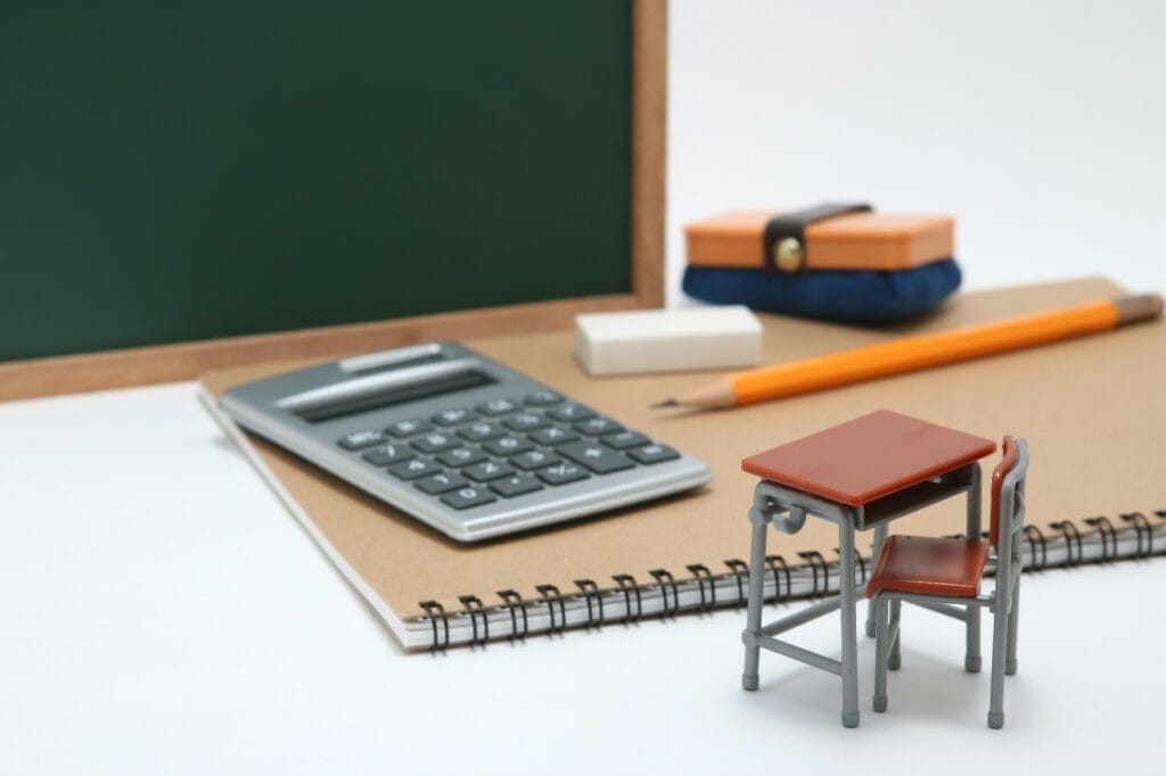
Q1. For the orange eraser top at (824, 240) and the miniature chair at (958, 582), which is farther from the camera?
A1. The orange eraser top.

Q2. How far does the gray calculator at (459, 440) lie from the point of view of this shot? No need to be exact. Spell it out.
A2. Five hundred forty-three millimetres.

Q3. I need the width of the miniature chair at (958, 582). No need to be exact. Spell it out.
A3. Twenty-five millimetres.

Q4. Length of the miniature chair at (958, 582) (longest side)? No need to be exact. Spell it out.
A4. Fifty millimetres.

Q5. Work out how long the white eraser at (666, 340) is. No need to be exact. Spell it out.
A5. Forty-four millimetres.

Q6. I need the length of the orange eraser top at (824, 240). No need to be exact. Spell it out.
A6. Sixty-six millimetres.

